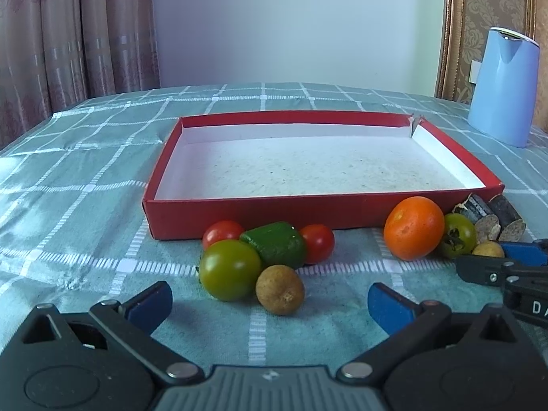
To fit around the small round brown fruit seen at (x=279, y=287), the fingers should spread 2.6 centimeters.
Comparing the cloth seen at (x=53, y=225) with the orange fruit seen at (x=414, y=225), the object at greater depth is the cloth.
